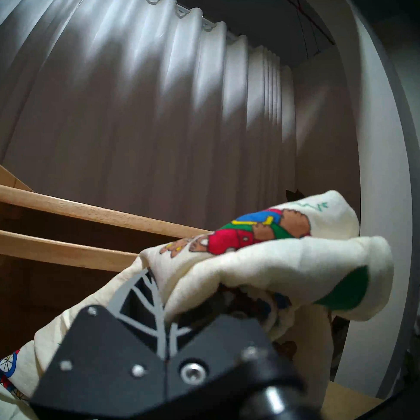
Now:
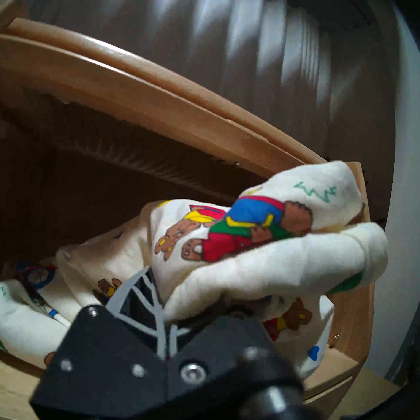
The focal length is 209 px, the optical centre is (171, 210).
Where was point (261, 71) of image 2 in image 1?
[226, 118]
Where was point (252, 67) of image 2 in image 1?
[218, 115]
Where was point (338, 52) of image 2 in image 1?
[299, 84]
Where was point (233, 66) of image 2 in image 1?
[200, 118]
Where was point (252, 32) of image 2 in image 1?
[216, 81]
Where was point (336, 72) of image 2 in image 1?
[300, 105]
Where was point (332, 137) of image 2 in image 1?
[301, 167]
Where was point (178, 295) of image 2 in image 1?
moved
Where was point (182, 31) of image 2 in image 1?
[151, 90]
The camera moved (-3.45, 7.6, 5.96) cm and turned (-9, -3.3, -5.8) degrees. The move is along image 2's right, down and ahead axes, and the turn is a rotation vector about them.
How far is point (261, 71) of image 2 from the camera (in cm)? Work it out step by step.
Match in image 1: (226, 118)
Lens distortion: too large to triangulate
Estimated depth ≈ 121.0 cm
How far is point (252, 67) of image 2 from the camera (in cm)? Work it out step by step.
Match in image 1: (218, 115)
Lens distortion: too large to triangulate
Estimated depth ≈ 118.5 cm
